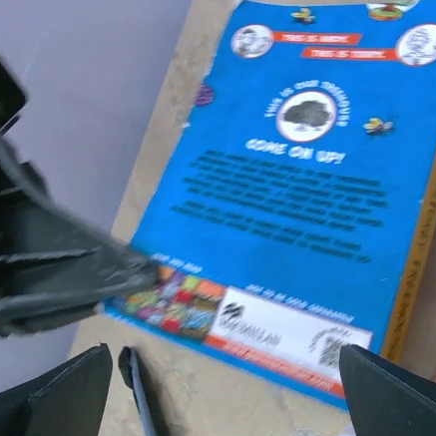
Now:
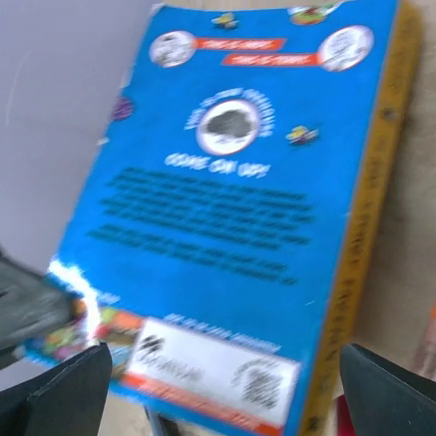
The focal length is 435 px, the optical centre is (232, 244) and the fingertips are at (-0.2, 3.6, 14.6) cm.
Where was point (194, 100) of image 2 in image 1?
[273, 89]
